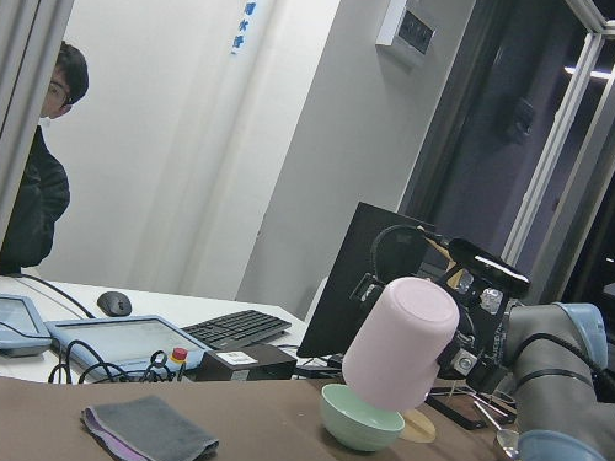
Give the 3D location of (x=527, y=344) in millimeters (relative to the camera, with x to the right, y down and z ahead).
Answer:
(227, 118, 592)

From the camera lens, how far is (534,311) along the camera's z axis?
24.45 inches

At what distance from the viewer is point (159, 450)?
631 millimetres

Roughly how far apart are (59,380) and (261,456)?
329 millimetres

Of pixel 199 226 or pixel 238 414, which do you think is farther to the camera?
pixel 199 226

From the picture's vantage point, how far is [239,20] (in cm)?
261.9

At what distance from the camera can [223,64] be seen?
2.640 m

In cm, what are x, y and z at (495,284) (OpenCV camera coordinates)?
(19.3, 5.6, 59.0)

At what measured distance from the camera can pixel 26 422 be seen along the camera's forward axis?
23.78 inches

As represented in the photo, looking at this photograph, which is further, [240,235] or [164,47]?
[240,235]

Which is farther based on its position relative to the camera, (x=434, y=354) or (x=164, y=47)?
(x=164, y=47)

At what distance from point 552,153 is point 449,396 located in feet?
2.073

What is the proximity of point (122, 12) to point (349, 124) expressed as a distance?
1102mm

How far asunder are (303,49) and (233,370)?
5.875 feet

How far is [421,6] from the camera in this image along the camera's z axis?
2736mm

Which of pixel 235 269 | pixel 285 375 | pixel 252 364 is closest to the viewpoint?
pixel 252 364

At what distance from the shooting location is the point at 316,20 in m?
2.489

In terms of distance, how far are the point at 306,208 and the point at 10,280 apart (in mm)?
1601

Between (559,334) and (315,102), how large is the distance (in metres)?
2.068

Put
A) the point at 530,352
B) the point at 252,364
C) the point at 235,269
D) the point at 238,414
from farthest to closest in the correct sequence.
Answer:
the point at 235,269 → the point at 252,364 → the point at 238,414 → the point at 530,352

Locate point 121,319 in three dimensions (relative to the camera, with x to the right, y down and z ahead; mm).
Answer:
(-403, 192, 1222)

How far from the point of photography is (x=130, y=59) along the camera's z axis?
233.9cm

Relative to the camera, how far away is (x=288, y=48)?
2562 millimetres
